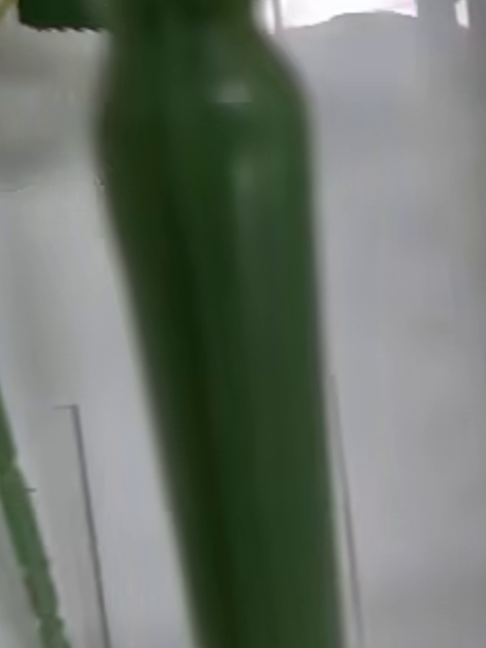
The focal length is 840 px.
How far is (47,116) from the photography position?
0.617ft

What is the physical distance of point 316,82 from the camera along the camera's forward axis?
0.204m

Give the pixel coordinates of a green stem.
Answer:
(227, 333)

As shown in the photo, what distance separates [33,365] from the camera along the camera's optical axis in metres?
0.187

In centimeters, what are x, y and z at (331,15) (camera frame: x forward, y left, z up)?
(20.5, -2.2, 7.4)

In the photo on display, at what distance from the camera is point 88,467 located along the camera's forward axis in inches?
7.44

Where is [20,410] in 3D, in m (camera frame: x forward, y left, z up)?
(0.186, 0.048, -0.019)

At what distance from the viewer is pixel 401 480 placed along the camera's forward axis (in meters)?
0.207

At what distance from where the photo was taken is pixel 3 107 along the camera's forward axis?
0.186 metres

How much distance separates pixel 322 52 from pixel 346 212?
0.126 feet

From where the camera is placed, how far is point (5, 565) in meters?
0.184

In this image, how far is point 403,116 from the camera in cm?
20.9

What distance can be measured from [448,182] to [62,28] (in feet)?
0.319

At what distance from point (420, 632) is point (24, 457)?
0.351ft

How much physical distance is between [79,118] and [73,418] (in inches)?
2.58
